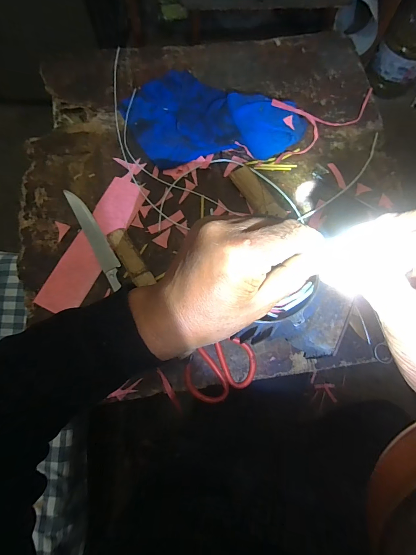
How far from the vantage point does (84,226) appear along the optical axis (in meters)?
0.535

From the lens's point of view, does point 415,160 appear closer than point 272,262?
No

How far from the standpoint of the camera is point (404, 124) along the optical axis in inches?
57.93

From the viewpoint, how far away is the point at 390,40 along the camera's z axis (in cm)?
122.6

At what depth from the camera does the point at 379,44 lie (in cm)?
124.5

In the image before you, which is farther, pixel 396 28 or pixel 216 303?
pixel 396 28

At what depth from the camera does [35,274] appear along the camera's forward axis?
511mm

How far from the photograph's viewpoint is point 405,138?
1.477 metres

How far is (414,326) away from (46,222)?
0.560 meters

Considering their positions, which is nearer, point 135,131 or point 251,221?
point 251,221

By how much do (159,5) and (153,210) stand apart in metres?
1.203

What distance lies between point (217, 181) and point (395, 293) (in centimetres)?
44.5

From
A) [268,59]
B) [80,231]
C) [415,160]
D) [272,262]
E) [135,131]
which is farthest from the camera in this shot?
[415,160]

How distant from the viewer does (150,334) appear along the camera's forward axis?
22.0cm

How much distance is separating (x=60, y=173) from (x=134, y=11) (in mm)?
907

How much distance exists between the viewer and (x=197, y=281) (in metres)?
0.196

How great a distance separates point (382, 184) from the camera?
1.907ft

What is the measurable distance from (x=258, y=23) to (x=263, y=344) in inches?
51.05

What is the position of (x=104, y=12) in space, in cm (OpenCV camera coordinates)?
(-45.2, -115.3, 130.5)

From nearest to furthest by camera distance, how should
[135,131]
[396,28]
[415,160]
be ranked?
1. [135,131]
2. [396,28]
3. [415,160]

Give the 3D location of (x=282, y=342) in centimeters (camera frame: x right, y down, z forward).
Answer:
(12.1, 10.5, 49.0)

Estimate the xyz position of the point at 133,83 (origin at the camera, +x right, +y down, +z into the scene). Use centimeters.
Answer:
(-15.7, -40.7, 63.0)

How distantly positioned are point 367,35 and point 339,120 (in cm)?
93.0
